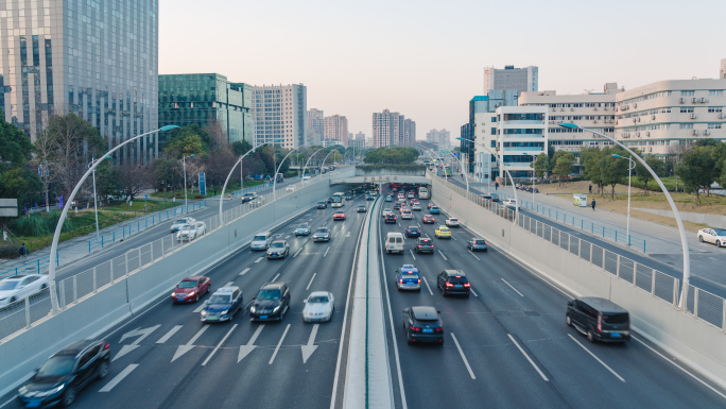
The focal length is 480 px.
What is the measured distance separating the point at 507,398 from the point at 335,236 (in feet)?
120

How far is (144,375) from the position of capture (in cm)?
1661

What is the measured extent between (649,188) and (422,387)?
251 feet

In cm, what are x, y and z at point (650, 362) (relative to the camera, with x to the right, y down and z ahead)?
(1049, 578, 1767)

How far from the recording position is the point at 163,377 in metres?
16.4

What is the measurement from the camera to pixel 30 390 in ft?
46.4

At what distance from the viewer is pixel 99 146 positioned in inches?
2803

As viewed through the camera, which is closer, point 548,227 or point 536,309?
point 536,309

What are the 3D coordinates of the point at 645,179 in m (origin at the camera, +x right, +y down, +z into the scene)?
(40.33, -3.63, 68.94)

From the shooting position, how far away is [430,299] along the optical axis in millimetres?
26547

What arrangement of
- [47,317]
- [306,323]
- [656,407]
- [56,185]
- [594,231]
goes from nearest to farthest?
[656,407]
[47,317]
[306,323]
[594,231]
[56,185]

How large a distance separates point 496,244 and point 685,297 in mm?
26392

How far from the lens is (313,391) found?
15.2m

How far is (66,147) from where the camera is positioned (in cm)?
6375

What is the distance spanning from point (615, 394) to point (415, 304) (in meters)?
11.5

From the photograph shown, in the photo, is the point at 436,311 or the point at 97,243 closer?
the point at 436,311

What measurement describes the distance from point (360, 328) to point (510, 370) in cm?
551

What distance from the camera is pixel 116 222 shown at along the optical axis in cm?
5659

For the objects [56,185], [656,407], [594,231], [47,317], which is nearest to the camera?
[656,407]

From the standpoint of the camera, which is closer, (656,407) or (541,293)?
(656,407)

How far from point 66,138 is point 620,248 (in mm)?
66799

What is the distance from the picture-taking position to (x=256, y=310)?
73.1ft

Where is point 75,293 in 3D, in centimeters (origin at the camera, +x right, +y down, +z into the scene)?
(-1216, 377, 2047)
